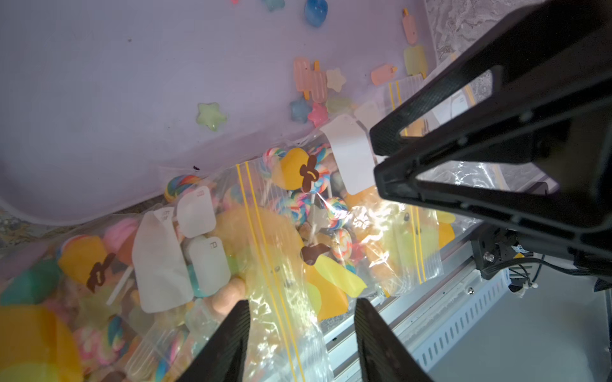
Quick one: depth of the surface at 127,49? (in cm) about 14.8 cm
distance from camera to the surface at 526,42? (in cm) about 8.7 cm
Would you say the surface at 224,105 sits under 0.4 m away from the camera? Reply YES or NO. YES
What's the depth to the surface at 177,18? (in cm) about 15.8 cm
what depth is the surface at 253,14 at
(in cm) about 17.8 cm
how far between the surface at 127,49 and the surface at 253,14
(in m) about 0.097 m
